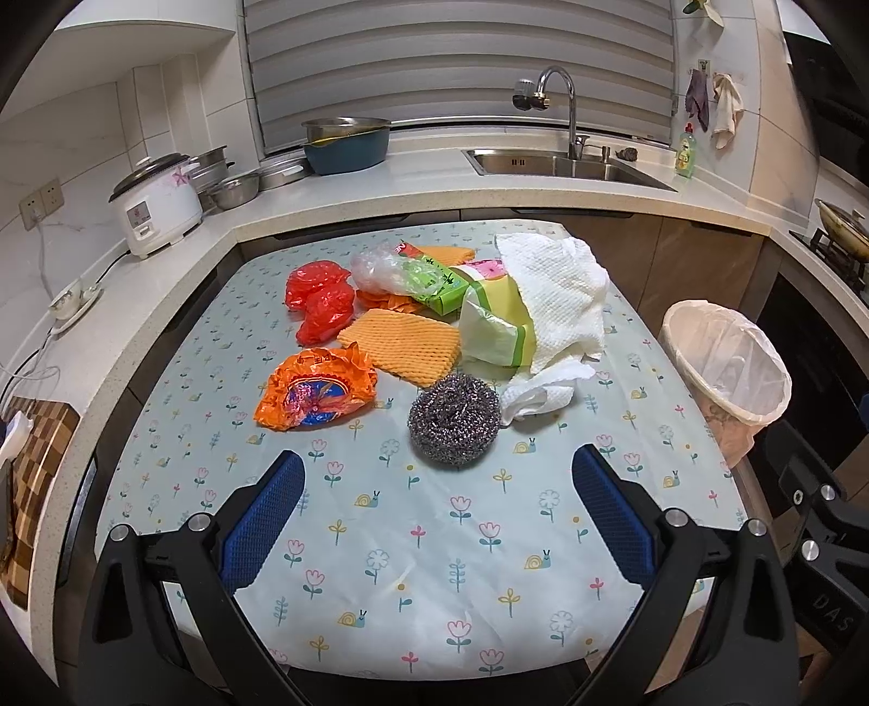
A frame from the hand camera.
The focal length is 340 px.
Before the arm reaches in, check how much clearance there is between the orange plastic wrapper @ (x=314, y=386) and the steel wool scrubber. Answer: 2 inches
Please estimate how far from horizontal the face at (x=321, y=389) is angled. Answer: 7 degrees
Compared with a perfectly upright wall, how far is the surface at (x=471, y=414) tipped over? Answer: 70 degrees
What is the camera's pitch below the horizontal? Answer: 43 degrees
